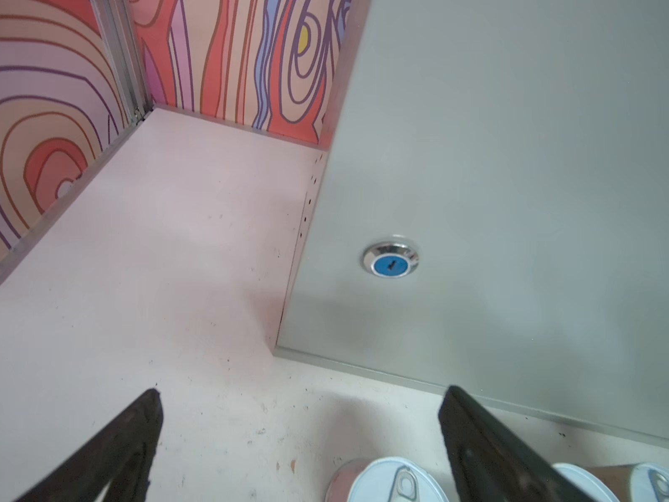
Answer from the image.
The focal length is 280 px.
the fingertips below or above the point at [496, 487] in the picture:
Above.
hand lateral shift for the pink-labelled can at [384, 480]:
Right 0.058 m.
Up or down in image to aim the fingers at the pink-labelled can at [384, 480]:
Down.
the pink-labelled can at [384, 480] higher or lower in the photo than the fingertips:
Lower.
